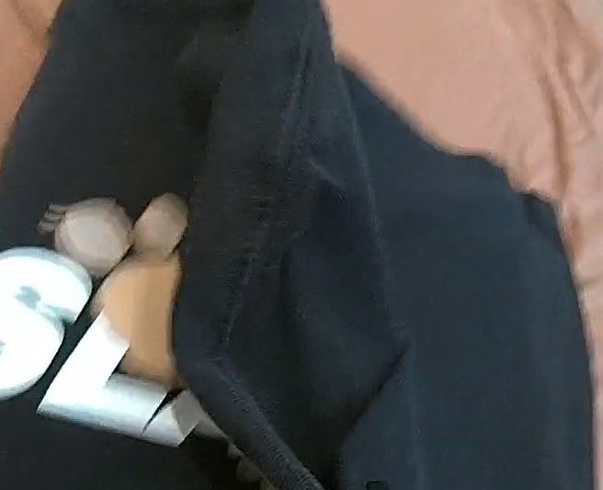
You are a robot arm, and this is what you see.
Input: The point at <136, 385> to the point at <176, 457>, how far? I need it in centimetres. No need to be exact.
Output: Close to 2 cm.
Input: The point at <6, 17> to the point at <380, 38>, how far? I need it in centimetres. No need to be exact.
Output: Close to 20 cm.
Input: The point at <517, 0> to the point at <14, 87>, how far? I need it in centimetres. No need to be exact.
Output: Close to 49 cm.
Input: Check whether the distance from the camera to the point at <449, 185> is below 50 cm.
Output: yes
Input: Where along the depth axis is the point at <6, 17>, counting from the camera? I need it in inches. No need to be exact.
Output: That's 6 in.
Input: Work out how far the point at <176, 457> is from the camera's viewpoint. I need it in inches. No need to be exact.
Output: Looks like 5 in.
